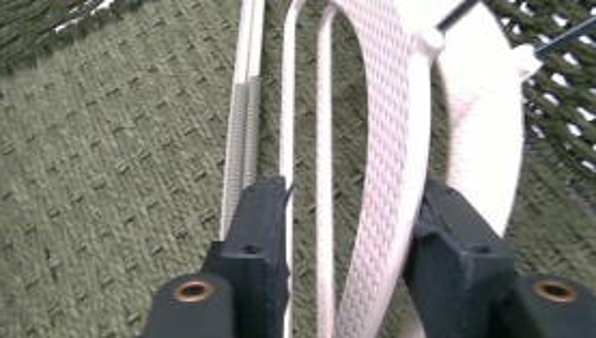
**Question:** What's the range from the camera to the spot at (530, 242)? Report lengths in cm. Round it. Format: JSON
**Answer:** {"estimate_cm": 19}

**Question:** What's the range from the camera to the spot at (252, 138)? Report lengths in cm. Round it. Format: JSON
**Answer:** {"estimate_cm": 23}

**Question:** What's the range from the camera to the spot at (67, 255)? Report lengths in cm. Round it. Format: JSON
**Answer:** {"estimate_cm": 22}

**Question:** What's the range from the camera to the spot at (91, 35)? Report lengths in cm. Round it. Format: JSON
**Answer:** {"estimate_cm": 28}

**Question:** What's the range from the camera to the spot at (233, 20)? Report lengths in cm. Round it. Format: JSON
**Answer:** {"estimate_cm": 27}

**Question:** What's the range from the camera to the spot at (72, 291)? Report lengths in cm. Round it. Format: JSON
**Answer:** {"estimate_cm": 21}

